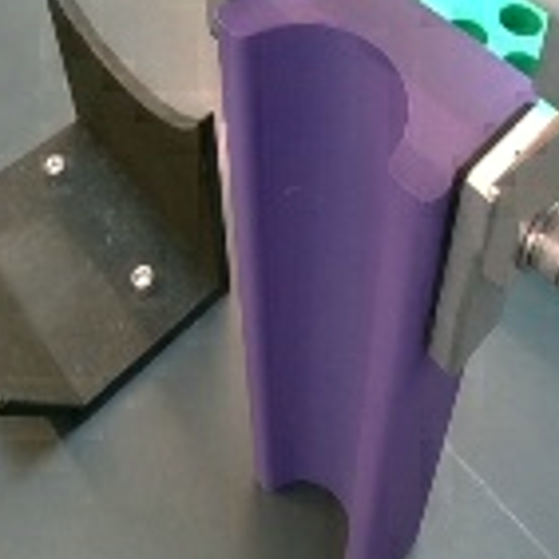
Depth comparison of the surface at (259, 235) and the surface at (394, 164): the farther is the surface at (259, 235).
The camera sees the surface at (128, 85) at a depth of 27.3 cm.
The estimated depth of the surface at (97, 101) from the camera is 30.5 cm.
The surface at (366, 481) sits 16.4 cm from the camera.
